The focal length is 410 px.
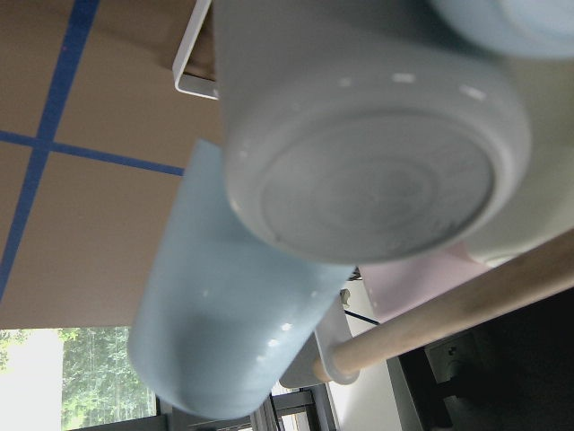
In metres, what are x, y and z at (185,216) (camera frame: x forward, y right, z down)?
(0.121, -0.030, 0.001)

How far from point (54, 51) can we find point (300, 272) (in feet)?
0.61

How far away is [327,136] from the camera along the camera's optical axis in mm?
62

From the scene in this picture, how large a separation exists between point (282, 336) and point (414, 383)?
51.4 centimetres

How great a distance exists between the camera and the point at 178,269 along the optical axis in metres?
0.12

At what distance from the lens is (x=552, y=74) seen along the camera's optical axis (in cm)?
12.0

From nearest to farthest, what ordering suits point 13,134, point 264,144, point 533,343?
point 264,144 < point 13,134 < point 533,343

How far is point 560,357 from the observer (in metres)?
0.44

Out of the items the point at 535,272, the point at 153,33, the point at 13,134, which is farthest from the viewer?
the point at 13,134

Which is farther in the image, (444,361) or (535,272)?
(444,361)

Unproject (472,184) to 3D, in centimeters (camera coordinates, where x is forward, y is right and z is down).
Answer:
(7.3, 3.2, -0.5)

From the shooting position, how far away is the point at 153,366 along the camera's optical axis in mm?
135

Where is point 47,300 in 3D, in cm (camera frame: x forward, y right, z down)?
(48.4, -28.2, 10.1)

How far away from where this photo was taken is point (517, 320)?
497mm

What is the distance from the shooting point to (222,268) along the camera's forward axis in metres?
0.11

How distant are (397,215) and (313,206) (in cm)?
1.7

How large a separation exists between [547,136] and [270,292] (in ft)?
0.31

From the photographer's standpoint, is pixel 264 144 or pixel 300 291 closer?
pixel 264 144

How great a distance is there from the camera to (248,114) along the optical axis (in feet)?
0.21

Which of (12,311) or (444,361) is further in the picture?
(444,361)

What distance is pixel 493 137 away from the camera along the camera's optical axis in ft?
0.21

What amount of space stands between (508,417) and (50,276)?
55.6 centimetres

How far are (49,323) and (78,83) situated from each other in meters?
0.44
